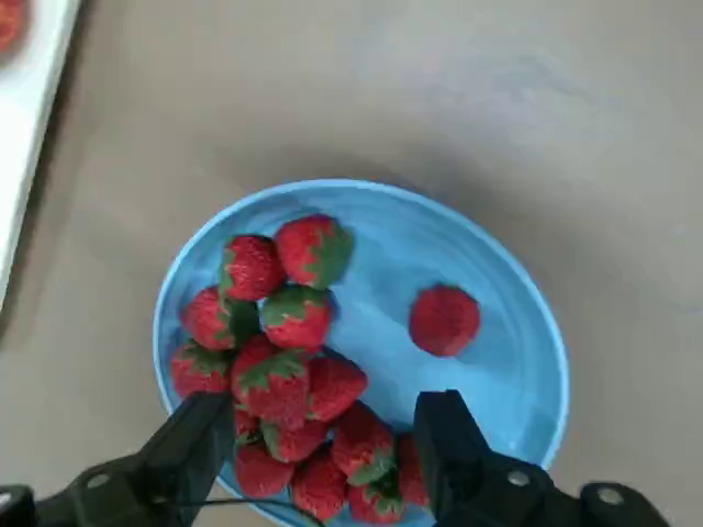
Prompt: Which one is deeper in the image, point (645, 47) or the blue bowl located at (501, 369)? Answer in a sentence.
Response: The blue bowl located at (501, 369) is deeper.

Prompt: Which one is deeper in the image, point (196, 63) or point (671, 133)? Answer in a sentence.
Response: Point (196, 63) is deeper.

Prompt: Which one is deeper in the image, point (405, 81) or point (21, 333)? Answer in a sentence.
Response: Point (21, 333) is deeper.

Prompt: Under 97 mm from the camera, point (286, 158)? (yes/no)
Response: No.

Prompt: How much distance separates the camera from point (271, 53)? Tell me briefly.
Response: Somewhere near 185 mm.

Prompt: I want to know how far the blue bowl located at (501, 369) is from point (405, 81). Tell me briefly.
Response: Best guess: 138 mm.

